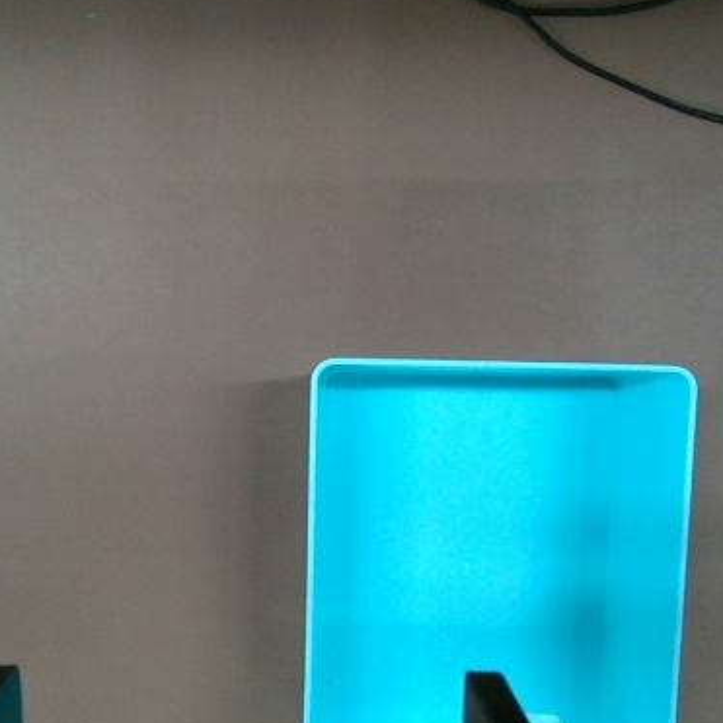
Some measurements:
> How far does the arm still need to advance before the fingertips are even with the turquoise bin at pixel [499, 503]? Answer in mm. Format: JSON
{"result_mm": 407}
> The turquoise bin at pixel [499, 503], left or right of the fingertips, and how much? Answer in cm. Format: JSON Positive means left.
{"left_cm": -16.8}
